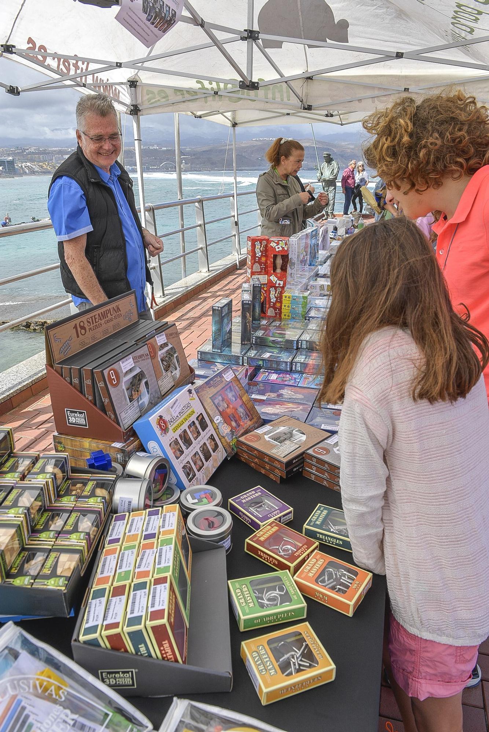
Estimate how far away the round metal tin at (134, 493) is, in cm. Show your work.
Edges: (113, 495), (152, 495)
Real span ~ 8.8 cm
Apparent span = 152 - 113 = 39 px
Focal length ~ 480 px
Distance from the camera = focal length * real span / apparent span = 480 * 8.8 / 39 = 108.3 cm
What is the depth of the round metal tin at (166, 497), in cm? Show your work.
Edges: (176, 485), (156, 506)
Real span ~ 7.3 cm
Apparent span = sqrt((176 - 156)**2 + (506 - 485)**2) = 29 px
Distance from the camera = focal length * real span / apparent span = 480 * 7.3 / 29 = 120.8 cm
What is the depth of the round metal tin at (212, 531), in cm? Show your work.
Edges: (226, 510), (226, 553)
Real span ~ 9.9 cm
Apparent span = 553 - 510 = 43 px
Distance from the camera = focal length * real span / apparent span = 480 * 9.9 / 43 = 110.5 cm
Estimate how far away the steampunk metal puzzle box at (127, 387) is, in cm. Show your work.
Edges: (146, 344), (123, 430)
Real span ~ 25.0 cm
Apparent span = sqrt((146 - 123)**2 + (430 - 344)**2) = 89 px
Distance from the camera = focal length * real span / apparent span = 480 * 25.0 / 89 = 134.8 cm
